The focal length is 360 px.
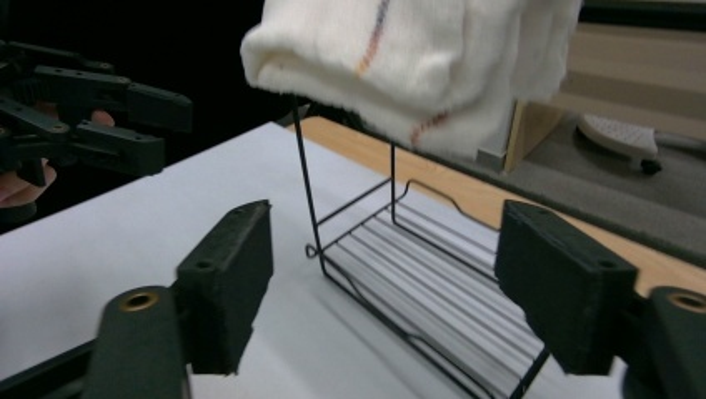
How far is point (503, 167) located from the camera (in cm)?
152.7

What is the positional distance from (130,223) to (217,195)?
110 millimetres

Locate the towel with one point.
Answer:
[417, 57]

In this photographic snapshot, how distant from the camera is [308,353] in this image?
29.9 cm

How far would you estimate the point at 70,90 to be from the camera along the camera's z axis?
22.9cm

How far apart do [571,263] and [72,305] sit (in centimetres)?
44.0

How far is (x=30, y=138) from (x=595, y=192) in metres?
1.62

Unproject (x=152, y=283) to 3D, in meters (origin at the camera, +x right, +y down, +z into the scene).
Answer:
(-0.207, 0.087, 0.372)

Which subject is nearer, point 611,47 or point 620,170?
point 611,47

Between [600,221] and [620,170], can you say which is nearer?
[600,221]

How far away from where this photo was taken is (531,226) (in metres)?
0.08

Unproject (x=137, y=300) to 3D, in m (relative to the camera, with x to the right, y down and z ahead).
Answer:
(-0.039, 0.018, 0.065)

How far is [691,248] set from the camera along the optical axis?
44.29 inches

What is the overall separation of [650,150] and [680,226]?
35.4 cm

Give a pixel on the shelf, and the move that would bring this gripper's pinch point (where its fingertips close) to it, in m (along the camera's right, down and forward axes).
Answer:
(432,291), offset (0.066, 0.081, 0.227)

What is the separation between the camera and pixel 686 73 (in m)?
1.00

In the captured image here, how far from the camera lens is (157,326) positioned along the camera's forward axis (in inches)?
2.22

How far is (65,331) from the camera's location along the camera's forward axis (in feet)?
1.09

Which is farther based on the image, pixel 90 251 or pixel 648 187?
pixel 648 187
